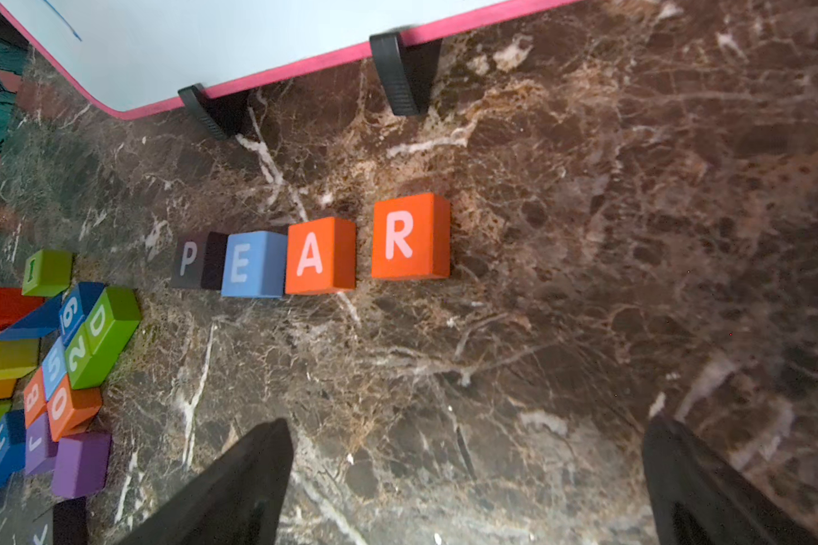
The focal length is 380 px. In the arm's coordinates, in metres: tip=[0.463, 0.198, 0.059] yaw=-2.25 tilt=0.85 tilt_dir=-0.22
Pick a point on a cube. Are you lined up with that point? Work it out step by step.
Cube: pixel (47, 273)
Going straight down, the gripper lands at: (516, 416)
Gap right in the image ≈ -0.380 m
Gap up in the image ≈ 0.070 m
Image right, in the arm's axes = (cos(yaw), sin(yaw)) = (cos(-2.25), sin(-2.25)) = (-0.628, -0.778)
Image up, in the arm's axes = (-sin(yaw), cos(yaw)) = (0.778, -0.628)
Move = gap right × image right + gap up × image up = -0.380 × (-0.628, -0.778) + 0.070 × (0.778, -0.628) = (0.293, 0.252) m
Goal = tip + move = (0.463, 0.198) + (0.293, 0.252) = (0.756, 0.450) m
Length of the move = √(0.293² + 0.252²) = 0.386 m
Lined up (within 0.02 m)? 0.386 ≥ 0.02, so no
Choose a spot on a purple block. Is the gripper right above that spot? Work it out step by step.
Purple block: pixel (81, 471)
Going straight down, the gripper lands at: (516, 416)
Gap right in the image ≈ -0.274 m
Gap up in the image ≈ -0.049 m
Image right, in the arm's axes = (cos(yaw), sin(yaw)) = (cos(-2.25), sin(-2.25)) = (-0.628, -0.778)
Image up, in the arm's axes = (-sin(yaw), cos(yaw)) = (0.778, -0.628)
Move = gap right × image right + gap up × image up = -0.274 × (-0.628, -0.778) + (-0.049) × (0.778, -0.628) = (0.134, 0.244) m
Goal = tip + move = (0.463, 0.198) + (0.134, 0.244) = (0.597, 0.442) m
Length of the move = √(0.134² + 0.244²) = 0.278 m
Lined up (within 0.02 m)? 0.278 ≥ 0.02, so no
